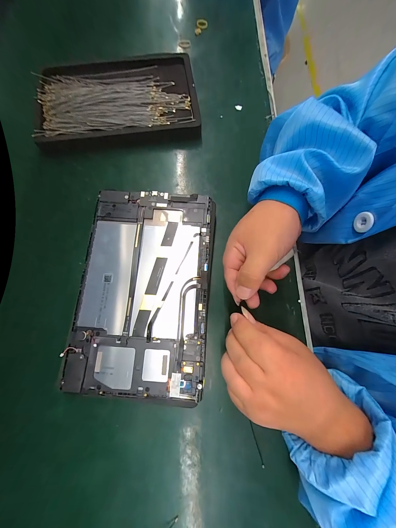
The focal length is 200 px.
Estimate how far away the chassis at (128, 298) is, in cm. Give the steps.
Endpoints: (137, 191), (137, 397)
True size ≈ 25.5 cm
Apparent size = 397 − 191 = 206 px
Depth = focal length × true size ÷ apparent size = 200 × 25.5 ÷ 206 = 24.8 cm
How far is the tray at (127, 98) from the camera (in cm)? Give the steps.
Endpoints: (35, 99), (196, 92)
True size ≈ 25.7 cm
Apparent size = √((196 − 35)² + (99 − 92)²) = 161 px
Depth = focal length × true size ÷ apparent size = 200 × 25.7 ÷ 161 = 31.9 cm
